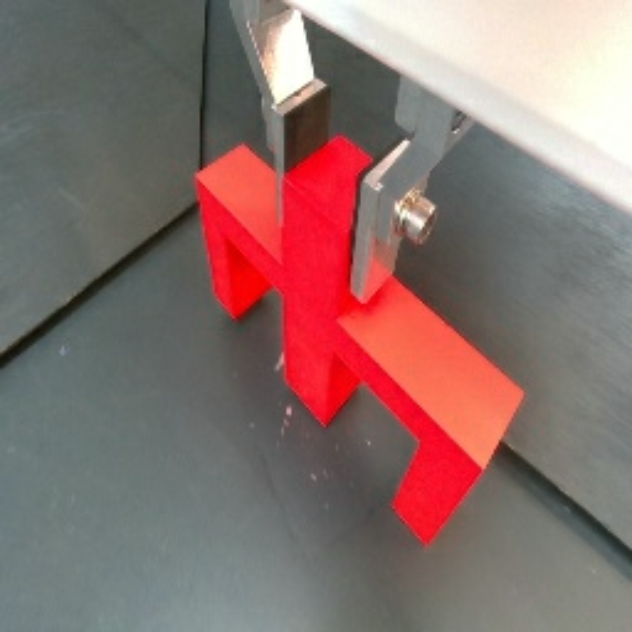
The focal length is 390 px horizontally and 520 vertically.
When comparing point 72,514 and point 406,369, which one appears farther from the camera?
point 72,514

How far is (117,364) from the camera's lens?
226 mm

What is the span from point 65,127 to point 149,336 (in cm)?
11.4

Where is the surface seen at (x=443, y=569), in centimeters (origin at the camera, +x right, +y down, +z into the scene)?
(6.0, 8.4, 17.1)

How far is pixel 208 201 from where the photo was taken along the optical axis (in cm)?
19.9

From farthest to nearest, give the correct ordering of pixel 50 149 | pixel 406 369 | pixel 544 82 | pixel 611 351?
pixel 50 149 → pixel 611 351 → pixel 406 369 → pixel 544 82

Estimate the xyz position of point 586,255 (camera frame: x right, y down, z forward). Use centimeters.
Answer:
(12.8, -2.2, 17.6)

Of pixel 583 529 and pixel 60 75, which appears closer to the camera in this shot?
pixel 583 529

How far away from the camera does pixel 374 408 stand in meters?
0.212

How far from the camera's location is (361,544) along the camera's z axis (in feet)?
0.579

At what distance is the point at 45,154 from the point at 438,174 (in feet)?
0.767

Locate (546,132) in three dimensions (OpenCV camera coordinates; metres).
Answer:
(0.040, -0.023, 0.064)

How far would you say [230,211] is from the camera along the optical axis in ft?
0.611

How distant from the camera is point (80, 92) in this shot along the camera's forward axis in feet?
0.808

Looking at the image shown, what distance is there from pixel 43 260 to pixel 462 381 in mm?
240

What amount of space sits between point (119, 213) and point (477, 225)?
0.223m

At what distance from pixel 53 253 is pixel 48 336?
1.53 inches

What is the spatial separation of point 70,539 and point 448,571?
172 mm

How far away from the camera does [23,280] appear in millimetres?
227

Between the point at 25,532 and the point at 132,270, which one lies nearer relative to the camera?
the point at 25,532

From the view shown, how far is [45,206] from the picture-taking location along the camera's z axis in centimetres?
23.4

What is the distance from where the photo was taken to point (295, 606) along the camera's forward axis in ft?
0.538

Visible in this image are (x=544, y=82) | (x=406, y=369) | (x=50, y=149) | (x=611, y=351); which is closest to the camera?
(x=544, y=82)
